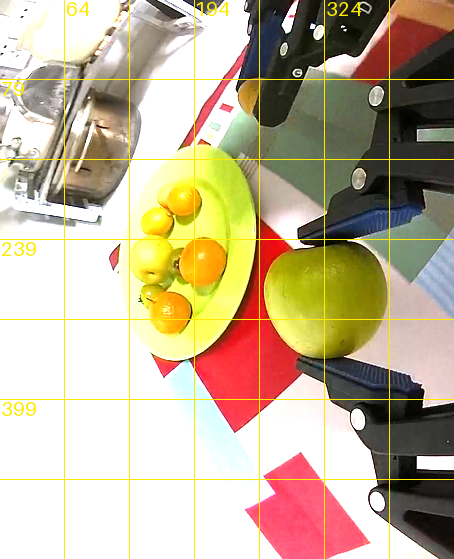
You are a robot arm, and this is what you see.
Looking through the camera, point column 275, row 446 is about 0.204 m away.
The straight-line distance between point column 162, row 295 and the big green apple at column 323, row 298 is 0.198 m.
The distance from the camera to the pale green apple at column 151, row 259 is 0.272 m.
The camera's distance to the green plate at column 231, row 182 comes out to 0.242 m.
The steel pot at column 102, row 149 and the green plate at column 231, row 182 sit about 0.262 m from each other.
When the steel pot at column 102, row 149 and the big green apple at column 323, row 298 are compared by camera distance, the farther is the steel pot.
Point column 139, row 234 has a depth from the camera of 0.346 m.
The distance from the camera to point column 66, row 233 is 0.438 m.
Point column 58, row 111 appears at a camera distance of 0.318 m.
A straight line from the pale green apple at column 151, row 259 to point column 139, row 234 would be 0.090 m long.
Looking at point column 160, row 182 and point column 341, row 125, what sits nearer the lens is point column 341, row 125.
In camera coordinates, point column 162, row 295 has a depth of 0.267 m.
